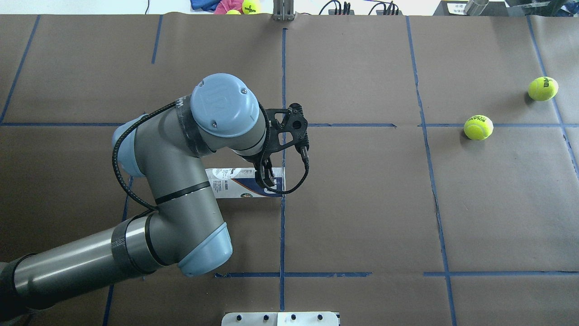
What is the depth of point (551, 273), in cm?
76.6
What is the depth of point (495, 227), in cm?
79.9
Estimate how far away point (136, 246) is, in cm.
40.5
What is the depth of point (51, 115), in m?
0.90
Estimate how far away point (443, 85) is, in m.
0.95
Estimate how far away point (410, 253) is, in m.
0.78
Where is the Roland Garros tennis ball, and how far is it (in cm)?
(476, 127), 83.7 cm
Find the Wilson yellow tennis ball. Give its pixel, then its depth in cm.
(541, 88), 89.0 cm
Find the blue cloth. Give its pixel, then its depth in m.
(197, 5), 1.177 m
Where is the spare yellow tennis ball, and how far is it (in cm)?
(249, 7), 111.9 cm
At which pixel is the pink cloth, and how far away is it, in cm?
(225, 6), 116.0 cm
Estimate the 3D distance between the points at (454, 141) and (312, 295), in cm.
57.1
